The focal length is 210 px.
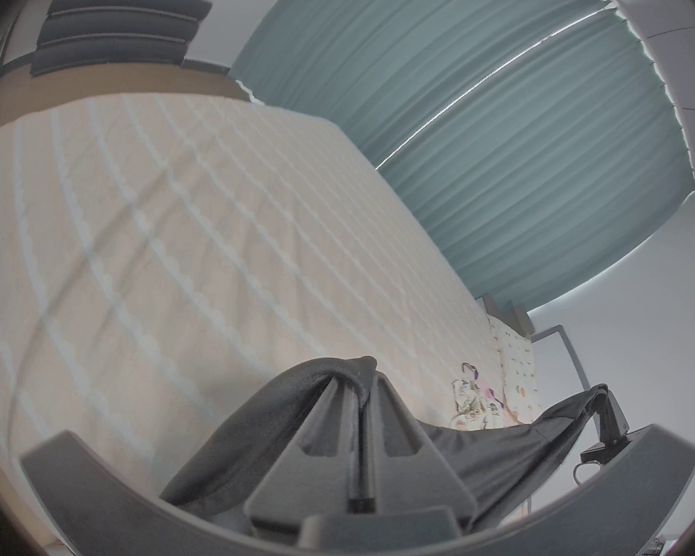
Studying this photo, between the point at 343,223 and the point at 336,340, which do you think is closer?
the point at 336,340

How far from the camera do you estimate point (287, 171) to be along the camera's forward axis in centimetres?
46.9

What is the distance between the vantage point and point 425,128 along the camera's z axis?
110.0 cm

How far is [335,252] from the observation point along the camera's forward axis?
448 millimetres

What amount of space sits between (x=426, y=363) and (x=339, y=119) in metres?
1.56

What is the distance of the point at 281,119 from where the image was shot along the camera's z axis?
59.4cm

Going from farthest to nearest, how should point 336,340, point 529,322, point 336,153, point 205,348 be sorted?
point 529,322, point 336,153, point 336,340, point 205,348

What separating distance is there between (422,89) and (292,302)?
4.859 ft

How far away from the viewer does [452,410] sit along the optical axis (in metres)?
0.47

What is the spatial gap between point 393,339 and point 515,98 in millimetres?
1544

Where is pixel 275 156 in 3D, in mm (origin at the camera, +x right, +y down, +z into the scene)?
(-183, -299, 463)

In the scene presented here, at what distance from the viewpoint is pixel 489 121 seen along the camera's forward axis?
92.7 centimetres

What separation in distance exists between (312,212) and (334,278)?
165 millimetres

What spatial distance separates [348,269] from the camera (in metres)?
0.45

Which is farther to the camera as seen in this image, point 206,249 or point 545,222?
point 545,222

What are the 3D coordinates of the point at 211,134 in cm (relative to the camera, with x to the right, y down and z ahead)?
(-29.1, -29.5, 34.1)

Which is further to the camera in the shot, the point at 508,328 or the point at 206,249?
the point at 508,328

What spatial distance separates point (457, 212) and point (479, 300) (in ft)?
2.54

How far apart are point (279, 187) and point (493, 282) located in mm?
1705

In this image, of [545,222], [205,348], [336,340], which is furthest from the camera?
[545,222]

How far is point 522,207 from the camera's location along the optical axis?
1111mm

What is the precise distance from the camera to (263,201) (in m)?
0.37

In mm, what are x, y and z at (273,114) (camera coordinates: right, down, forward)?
(-255, -538, 571)
